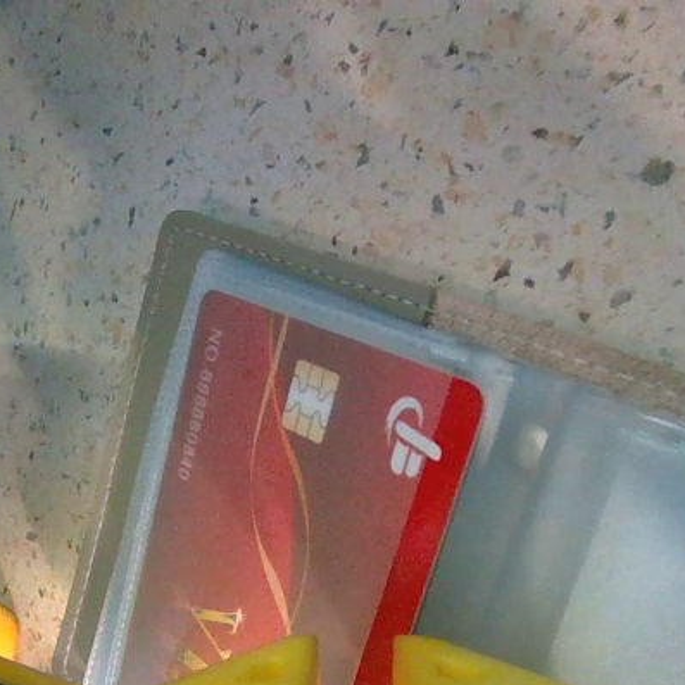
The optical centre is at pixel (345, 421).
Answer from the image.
Operator: Relative to the camera, what is the 3D location of the red credit card? Give three values in centimeters along the axes x right, y down, z forward.
Robot: [-0.4, 0.5, 10.3]
